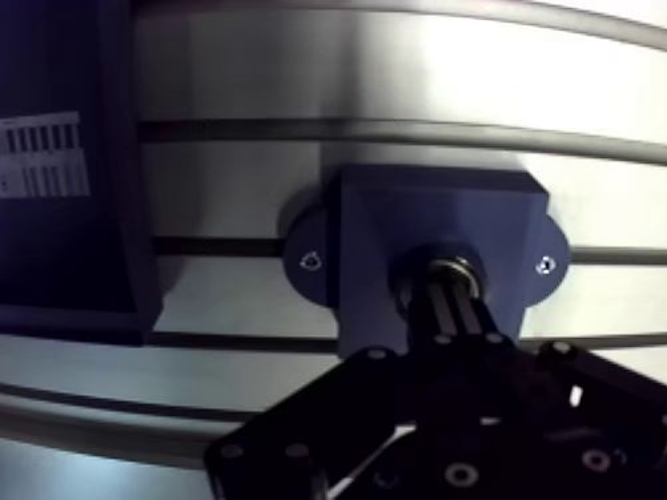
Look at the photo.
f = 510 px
Q1. How far is point [240, 28] from where the picture was taken (inches)?
A1. 6.7 inches

Q2. In three-dimensional space, how far apart are point [507, 65] and point [362, 293] (inches)?
A2. 4.0 inches

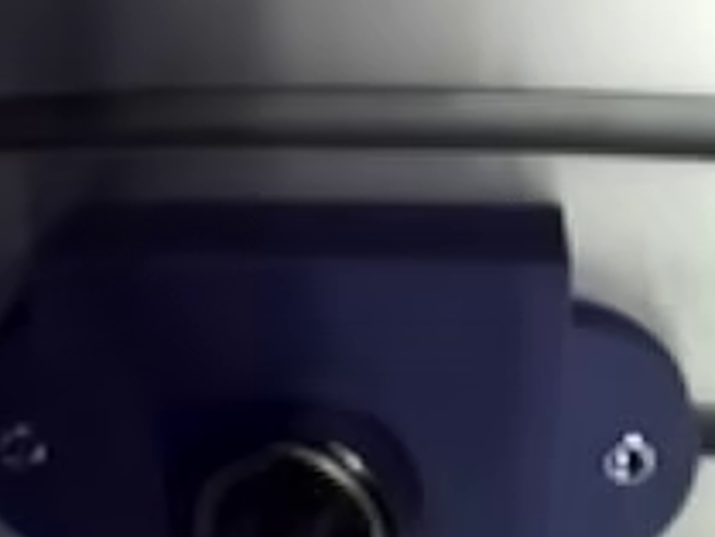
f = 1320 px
Q3. How far is point [590, 227] from where the picture was taken (inches)?
A3. 7.7 inches

Q4. In three-dimensional space, how far apart are point [364, 357] and point [121, 350] (inches)?
A4. 1.3 inches

